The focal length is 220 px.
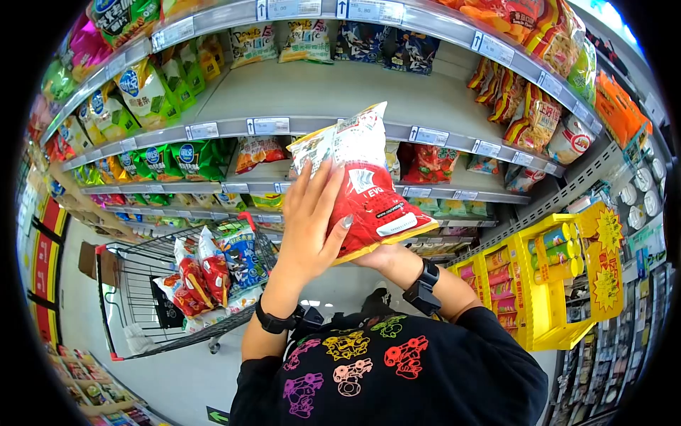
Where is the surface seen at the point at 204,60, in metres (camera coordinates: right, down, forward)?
(-0.433, -0.457, 0.430)

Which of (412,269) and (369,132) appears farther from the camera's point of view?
(412,269)

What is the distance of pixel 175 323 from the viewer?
2.024 feet

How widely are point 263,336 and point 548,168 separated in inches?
35.61

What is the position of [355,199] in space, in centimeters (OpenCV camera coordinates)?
(0.8, -1.5, 25.0)

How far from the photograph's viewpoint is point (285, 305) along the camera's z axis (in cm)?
27.5

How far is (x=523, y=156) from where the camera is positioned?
474 mm

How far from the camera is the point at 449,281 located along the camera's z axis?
13.12 inches

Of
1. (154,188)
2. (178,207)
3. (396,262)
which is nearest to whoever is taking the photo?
(396,262)

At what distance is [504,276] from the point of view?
71.9 cm

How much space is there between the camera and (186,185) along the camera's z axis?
60.6 centimetres

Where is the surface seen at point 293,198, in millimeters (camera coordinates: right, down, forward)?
(-70, -18, 275)

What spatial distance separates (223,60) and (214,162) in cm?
39.3

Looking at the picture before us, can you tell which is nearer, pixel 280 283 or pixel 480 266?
pixel 280 283

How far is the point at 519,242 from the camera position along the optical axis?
2.087ft

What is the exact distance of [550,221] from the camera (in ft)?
1.607

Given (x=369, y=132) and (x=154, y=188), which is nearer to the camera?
(x=369, y=132)

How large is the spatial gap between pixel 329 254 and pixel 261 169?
49.1cm

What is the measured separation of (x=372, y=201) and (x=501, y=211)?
1.116 metres

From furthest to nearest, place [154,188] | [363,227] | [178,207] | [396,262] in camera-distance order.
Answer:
[178,207]
[154,188]
[396,262]
[363,227]

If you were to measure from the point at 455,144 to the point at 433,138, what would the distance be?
0.209 ft

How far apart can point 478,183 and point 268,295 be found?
30.25 inches

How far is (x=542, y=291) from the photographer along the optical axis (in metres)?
0.612
